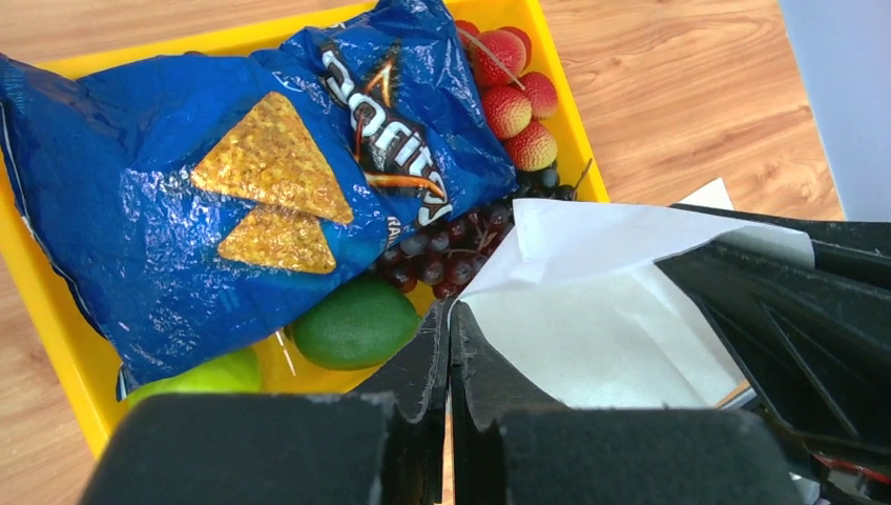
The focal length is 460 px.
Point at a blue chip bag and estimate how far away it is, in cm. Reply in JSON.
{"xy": [224, 176], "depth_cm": 21.3}
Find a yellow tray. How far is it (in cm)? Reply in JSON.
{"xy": [84, 360], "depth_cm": 24.4}
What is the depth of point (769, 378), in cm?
14.7
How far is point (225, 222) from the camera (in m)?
0.216
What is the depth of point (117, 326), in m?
0.215
